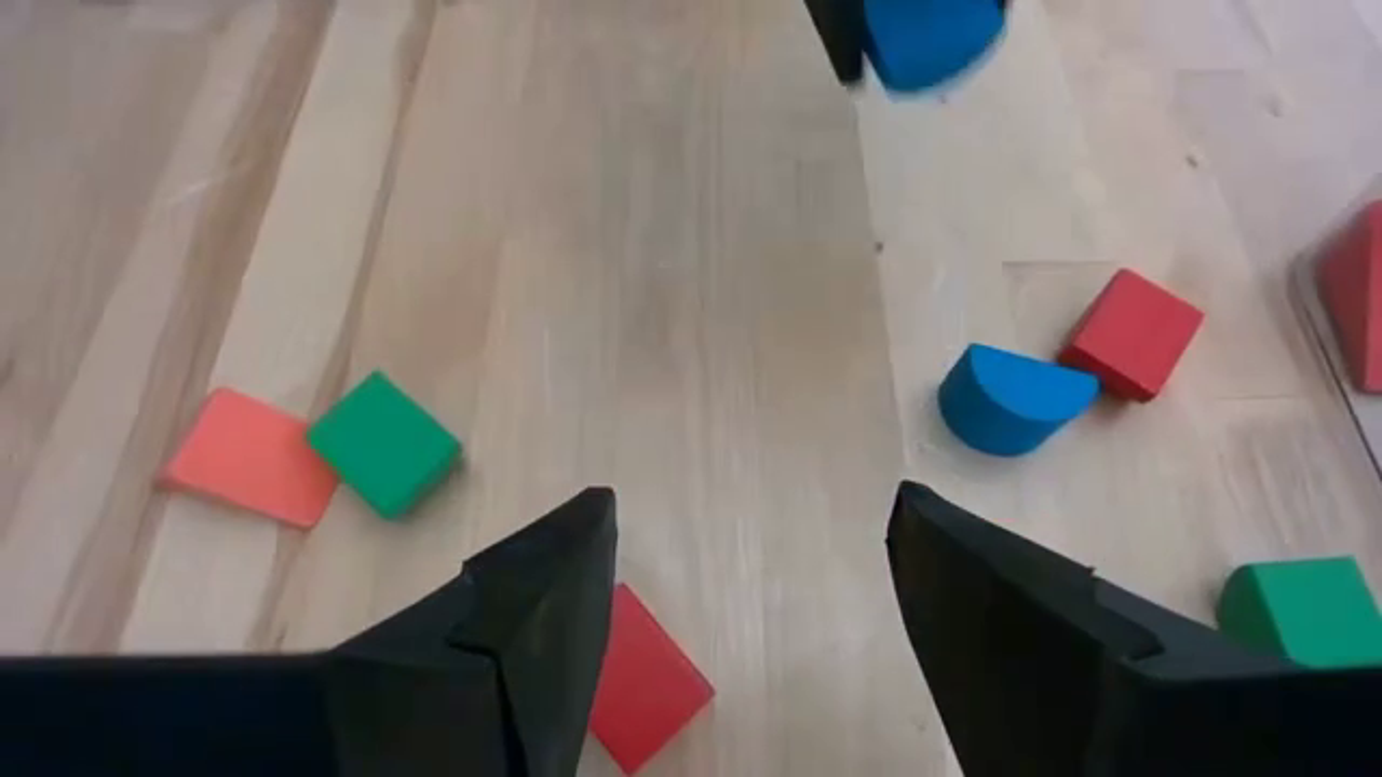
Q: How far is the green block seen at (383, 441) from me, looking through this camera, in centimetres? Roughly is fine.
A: About 21 cm.
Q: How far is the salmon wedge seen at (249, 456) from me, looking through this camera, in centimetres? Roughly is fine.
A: About 21 cm.
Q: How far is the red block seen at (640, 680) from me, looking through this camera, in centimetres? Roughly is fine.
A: About 18 cm.
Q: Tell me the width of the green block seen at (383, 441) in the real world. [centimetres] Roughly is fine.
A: About 4 cm.
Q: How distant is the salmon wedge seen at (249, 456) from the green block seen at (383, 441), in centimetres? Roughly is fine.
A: About 4 cm.
